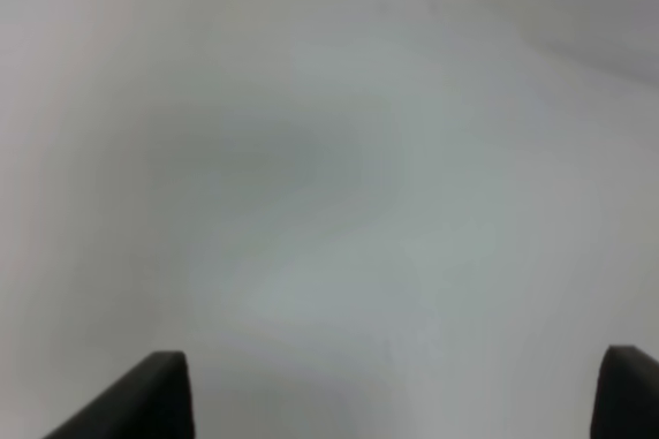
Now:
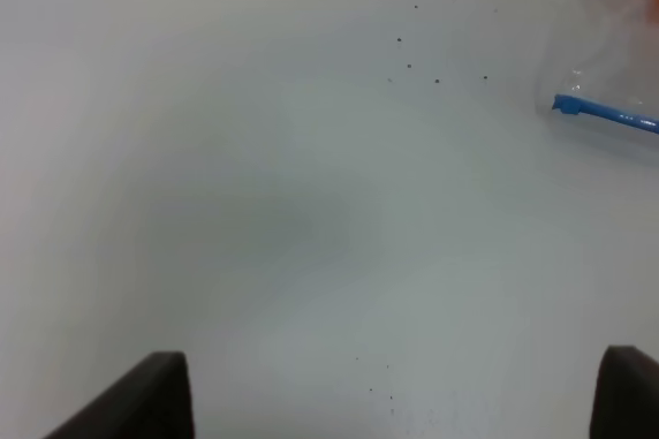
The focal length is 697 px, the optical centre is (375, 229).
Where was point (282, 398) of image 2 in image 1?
[277, 357]
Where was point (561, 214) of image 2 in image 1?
[564, 166]
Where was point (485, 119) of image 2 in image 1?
[486, 64]
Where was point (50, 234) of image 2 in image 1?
[34, 189]
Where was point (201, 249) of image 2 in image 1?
[191, 204]
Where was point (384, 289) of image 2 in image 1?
[380, 245]
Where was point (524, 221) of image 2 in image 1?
[526, 174]
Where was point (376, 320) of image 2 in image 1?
[372, 278]
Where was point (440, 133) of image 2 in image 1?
[439, 79]
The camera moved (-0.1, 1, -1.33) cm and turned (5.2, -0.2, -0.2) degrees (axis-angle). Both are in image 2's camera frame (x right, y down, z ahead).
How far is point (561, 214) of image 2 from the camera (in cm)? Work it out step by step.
Match in image 1: (564, 166)
Lens distortion: small
With the camera's turn undone = (564, 166) rotated by (-5.2, 0.2, 0.2) degrees = (566, 230)
Shift in y = 230 − 214 = 16 px
Pixels from centre = 230 − 229 = 1 px
Depth = (focal length × move down − pixels from centre × move ahead) / shift = (697 × 1 − 1 × (-1.33)) / 16 = (697 − (-1.33)) / 16 = 698.33 / 16 = 43.6 cm
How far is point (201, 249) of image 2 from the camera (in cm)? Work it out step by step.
Match in image 1: (191, 204)
Lens distortion: small
With the camera's turn undone = (191, 204) rotated by (-5.2, 0.2, 0.2) degrees = (193, 267)
Shift in y = 267 − 249 = 18 px
Pixels from centre = 267 − 229 = 38 px
Depth = (focal length × move down − pixels from centre × move ahead) / shift = (697 × 1 − 38 × (-1.33)) / 18 = (697 − (-50.54)) / 18 = 747.54 / 18 = 41.5 cm
